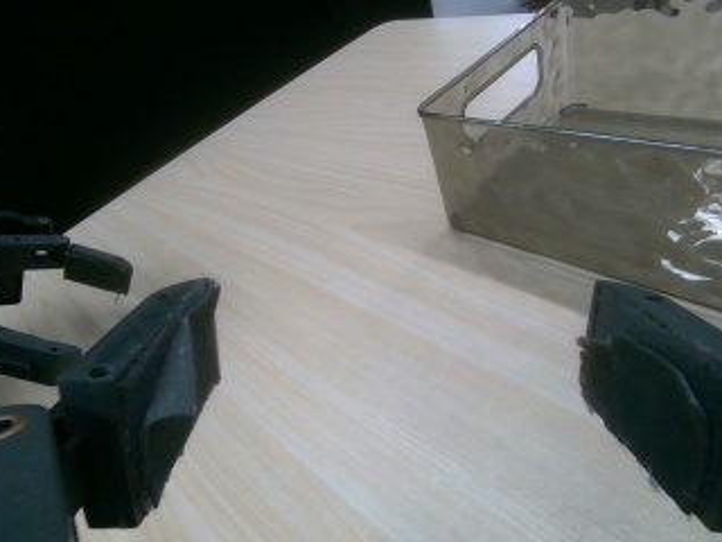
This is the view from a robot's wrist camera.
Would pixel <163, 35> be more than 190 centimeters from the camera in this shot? No.
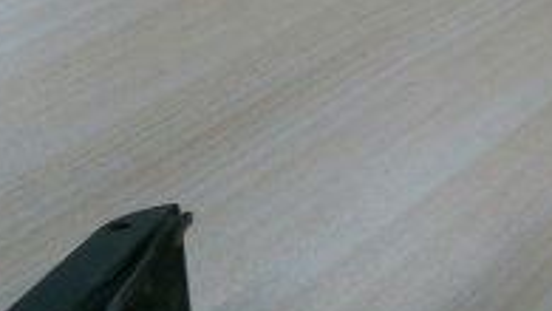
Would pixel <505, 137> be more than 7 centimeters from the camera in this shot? Yes.
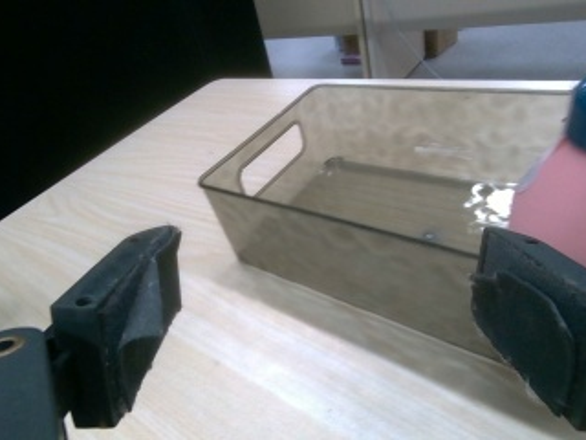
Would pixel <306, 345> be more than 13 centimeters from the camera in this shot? Yes.
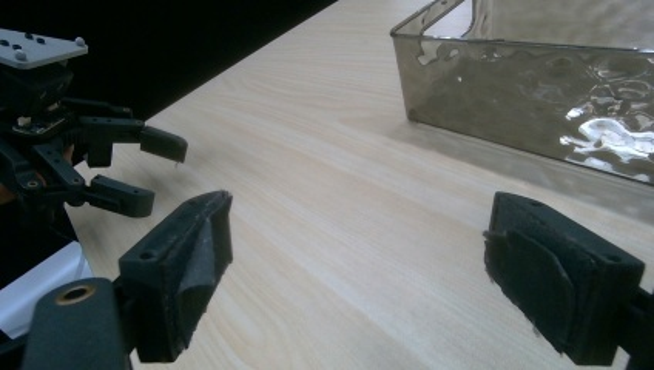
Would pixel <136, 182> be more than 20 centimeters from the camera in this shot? Yes.
